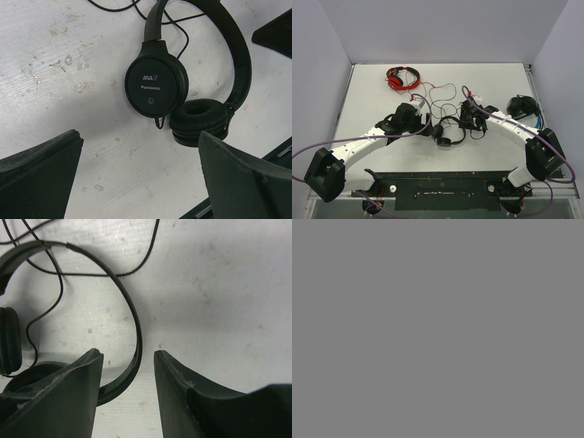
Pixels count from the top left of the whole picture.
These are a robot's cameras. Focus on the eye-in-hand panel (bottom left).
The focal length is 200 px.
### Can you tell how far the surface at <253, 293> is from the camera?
Approx. 19 cm.

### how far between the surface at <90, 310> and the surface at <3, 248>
Approx. 11 cm.

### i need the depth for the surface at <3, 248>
Approx. 19 cm.

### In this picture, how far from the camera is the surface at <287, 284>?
Approx. 18 cm.

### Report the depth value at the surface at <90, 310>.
Approx. 20 cm.

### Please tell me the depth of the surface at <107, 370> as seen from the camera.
Approx. 23 cm.

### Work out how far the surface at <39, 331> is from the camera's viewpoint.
Approx. 22 cm.

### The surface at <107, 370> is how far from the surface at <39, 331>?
Approx. 9 cm.

